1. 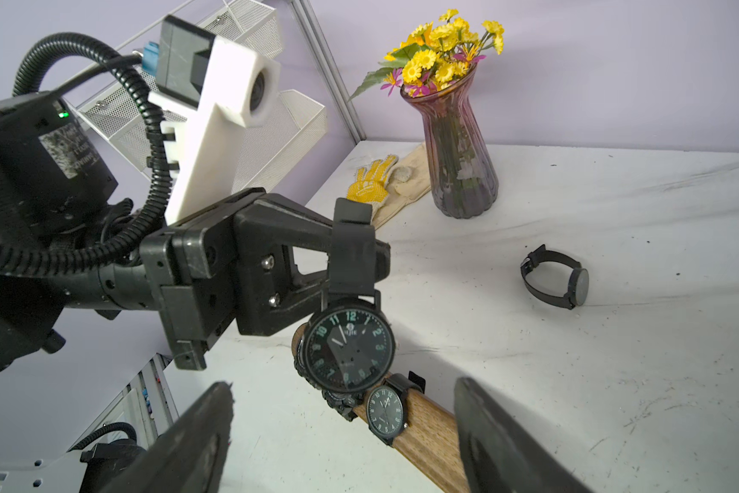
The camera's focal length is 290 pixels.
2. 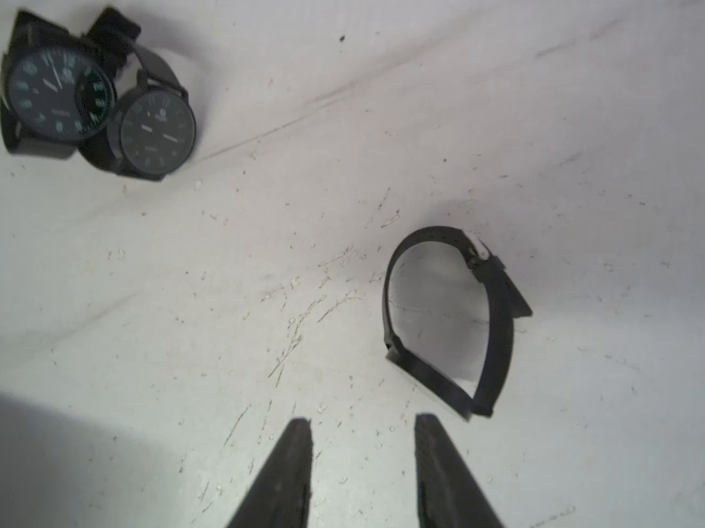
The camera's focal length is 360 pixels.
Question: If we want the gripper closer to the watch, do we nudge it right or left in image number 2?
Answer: Left.

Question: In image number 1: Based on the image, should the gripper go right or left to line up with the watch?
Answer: Right.

